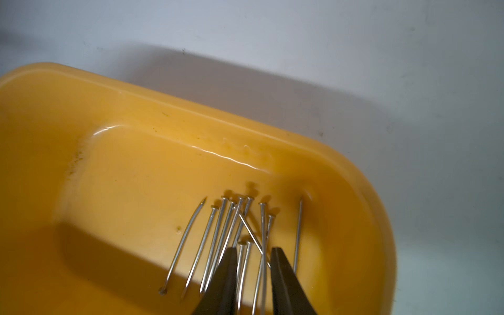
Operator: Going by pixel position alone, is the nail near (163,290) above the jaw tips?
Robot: No.
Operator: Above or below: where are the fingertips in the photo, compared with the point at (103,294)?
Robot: In the photo, the fingertips are above the point at (103,294).
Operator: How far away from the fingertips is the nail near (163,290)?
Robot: My estimate: 97 mm.
